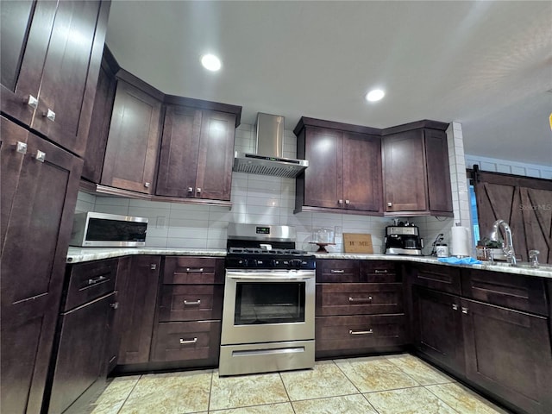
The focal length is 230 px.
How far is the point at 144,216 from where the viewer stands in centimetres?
237

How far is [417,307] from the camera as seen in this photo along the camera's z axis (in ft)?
6.87

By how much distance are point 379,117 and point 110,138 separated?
8.42 ft

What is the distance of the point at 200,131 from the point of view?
2297 mm

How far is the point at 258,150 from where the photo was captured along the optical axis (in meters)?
2.47

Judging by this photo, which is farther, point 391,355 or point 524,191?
point 524,191

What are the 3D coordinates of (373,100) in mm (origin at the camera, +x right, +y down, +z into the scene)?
(924, -1015, 2199)

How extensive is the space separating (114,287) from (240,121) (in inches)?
77.2

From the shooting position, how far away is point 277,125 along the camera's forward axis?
253cm

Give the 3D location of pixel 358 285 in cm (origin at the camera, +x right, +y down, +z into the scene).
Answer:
(75, 71, 211)

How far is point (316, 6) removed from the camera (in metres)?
1.34

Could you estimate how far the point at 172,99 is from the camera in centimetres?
225

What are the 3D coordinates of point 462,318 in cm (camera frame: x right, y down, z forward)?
(136, 81, 168)

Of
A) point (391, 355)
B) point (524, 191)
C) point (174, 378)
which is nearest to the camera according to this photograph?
point (174, 378)

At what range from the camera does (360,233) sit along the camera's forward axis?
2.85m

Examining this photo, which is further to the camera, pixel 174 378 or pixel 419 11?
pixel 174 378

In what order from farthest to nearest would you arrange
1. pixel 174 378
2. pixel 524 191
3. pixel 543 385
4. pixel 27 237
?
pixel 524 191 > pixel 174 378 > pixel 543 385 > pixel 27 237

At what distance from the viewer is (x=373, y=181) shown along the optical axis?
2.67 meters

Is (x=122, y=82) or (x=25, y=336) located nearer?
(x=25, y=336)

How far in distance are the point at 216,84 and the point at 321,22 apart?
1.01 meters

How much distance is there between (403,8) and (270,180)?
5.96 feet

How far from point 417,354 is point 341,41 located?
2674 millimetres

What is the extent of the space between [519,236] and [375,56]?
349cm
